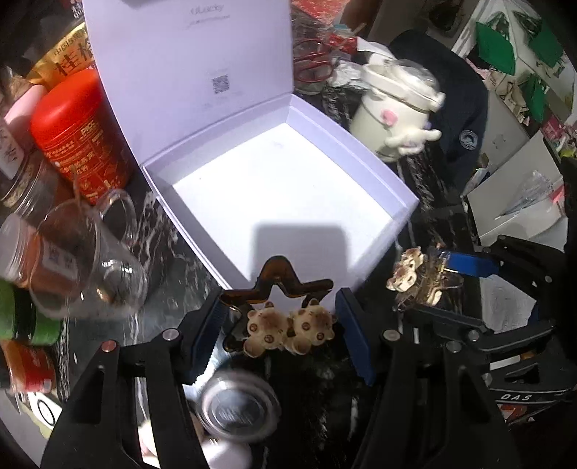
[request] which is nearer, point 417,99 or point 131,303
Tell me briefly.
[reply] Comparing point 417,99 with point 131,303, the nearer to the camera is point 131,303.
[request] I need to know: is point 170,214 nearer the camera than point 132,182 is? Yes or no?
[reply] yes
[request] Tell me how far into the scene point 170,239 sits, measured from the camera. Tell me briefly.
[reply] From where the picture was taken, point 170,239 is about 8.1 in away.
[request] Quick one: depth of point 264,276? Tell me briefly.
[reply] Seen from the camera, point 264,276 lies at a depth of 4.1 in.
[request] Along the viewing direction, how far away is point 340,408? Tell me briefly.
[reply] Seen from the camera, point 340,408 lies at a depth of 6.8 in.
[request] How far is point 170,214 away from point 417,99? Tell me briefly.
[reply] A straight line from point 170,214 to point 417,99 would be 11.2 in long.
